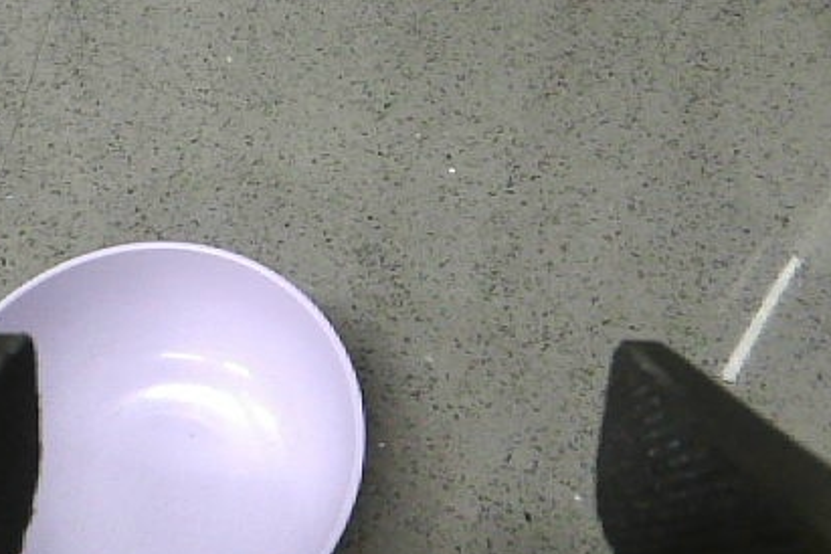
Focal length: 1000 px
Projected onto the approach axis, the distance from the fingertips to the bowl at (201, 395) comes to 20 centimeters.
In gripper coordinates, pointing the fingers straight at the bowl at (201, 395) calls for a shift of 4 centimeters to the left and 14 centimeters down.
